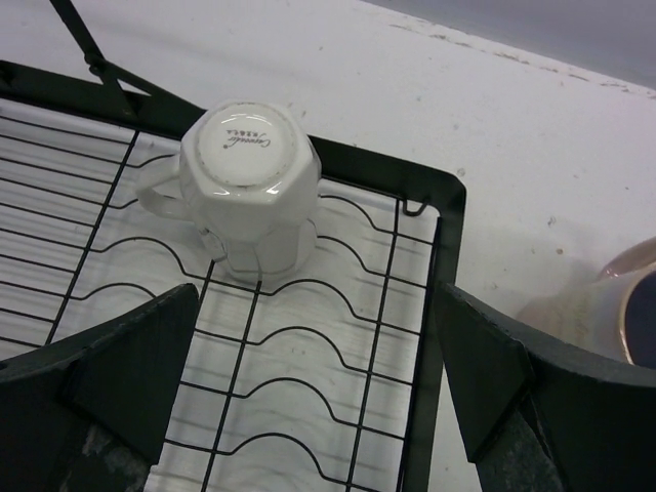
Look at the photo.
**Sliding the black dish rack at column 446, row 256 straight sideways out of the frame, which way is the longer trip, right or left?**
left

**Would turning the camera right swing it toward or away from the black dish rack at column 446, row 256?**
toward

